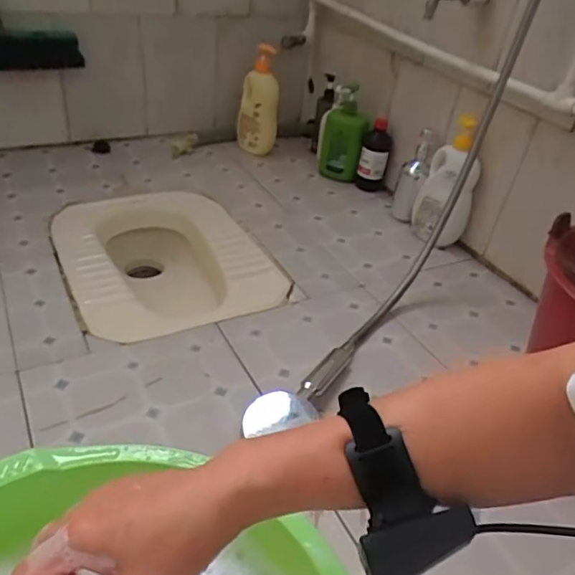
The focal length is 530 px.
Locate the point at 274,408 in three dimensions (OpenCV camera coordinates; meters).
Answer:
(-0.020, 0.191, 0.843)

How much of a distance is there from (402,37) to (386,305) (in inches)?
23.13

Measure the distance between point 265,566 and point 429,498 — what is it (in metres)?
0.209

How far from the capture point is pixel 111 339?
83.8 cm

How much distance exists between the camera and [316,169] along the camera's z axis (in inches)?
53.18

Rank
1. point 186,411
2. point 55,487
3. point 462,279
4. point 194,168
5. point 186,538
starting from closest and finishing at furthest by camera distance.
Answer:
point 186,538 < point 55,487 < point 186,411 < point 462,279 < point 194,168

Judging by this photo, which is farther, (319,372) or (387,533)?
(319,372)

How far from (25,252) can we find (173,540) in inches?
32.56

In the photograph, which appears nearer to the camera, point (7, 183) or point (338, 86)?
point (7, 183)

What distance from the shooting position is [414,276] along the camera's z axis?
3.404 feet

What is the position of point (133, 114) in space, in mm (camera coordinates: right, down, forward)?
(-394, -444, 1365)

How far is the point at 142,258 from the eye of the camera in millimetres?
1208

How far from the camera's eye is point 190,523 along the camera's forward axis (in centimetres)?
30.6

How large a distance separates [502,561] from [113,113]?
124.1cm

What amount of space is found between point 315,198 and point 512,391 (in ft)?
3.138

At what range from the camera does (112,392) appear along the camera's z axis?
73.4 centimetres

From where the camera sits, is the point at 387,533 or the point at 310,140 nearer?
the point at 387,533

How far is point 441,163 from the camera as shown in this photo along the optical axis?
107.9cm

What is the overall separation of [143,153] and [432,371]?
36.74 inches

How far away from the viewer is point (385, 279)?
1041 millimetres

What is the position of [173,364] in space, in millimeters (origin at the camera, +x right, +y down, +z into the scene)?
(-170, 115, 798)

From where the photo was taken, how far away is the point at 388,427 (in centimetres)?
32.5

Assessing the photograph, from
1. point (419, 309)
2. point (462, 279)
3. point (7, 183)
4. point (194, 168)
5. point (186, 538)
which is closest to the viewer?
point (186, 538)
